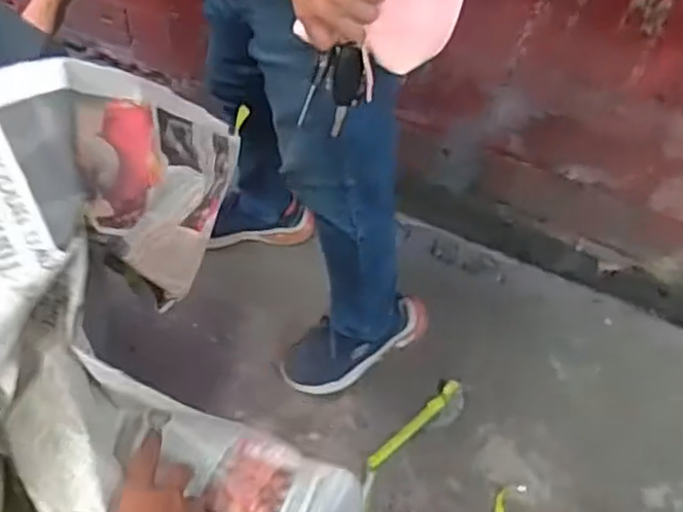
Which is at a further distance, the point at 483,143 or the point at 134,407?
the point at 483,143

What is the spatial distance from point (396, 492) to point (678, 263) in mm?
994

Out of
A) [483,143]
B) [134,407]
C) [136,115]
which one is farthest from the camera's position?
[483,143]

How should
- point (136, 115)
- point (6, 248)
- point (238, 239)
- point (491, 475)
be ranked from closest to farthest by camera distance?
point (6, 248) < point (136, 115) < point (491, 475) < point (238, 239)

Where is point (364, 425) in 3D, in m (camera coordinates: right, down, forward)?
(0.042, 0.329, 1.431)

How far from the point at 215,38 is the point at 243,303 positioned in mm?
712

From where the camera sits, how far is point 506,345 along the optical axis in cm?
165.2

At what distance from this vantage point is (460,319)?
169.6 cm

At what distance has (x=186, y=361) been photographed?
1.471m

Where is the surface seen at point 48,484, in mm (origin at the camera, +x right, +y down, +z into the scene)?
(-231, 180, 558)

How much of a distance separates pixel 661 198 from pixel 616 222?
6.00 inches

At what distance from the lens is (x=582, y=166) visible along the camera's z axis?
5.959ft

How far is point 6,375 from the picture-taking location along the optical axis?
51.7 cm

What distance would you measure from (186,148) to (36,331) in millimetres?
205

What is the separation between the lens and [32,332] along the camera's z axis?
56.8 centimetres

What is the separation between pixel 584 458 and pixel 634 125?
2.401 feet

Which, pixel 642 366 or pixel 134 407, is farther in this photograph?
pixel 642 366

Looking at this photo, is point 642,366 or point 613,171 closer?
point 642,366

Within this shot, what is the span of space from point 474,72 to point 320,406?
2.766 ft

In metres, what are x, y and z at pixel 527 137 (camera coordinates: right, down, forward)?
(0.446, -0.290, 1.781)

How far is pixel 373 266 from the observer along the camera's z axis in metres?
1.247

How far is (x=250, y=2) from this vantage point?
0.893m

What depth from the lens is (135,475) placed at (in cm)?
58.2
